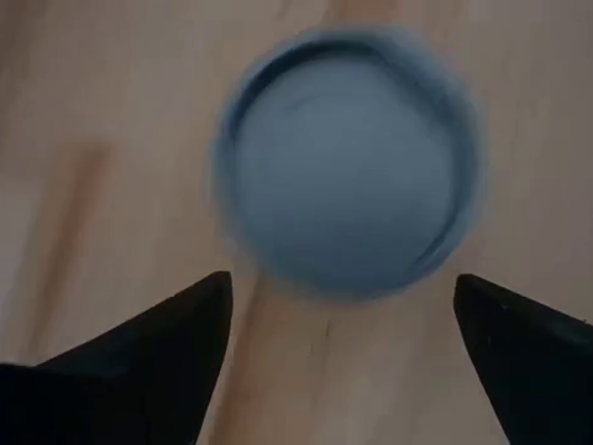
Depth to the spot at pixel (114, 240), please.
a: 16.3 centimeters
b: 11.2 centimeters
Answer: a
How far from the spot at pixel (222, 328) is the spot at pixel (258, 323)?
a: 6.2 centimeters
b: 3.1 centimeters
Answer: a
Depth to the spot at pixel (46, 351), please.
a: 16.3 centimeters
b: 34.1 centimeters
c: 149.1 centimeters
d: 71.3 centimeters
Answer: a
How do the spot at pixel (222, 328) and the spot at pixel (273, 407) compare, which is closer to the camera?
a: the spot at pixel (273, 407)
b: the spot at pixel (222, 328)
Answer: b
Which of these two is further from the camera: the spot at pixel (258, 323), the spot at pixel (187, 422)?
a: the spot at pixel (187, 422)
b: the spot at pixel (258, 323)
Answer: b
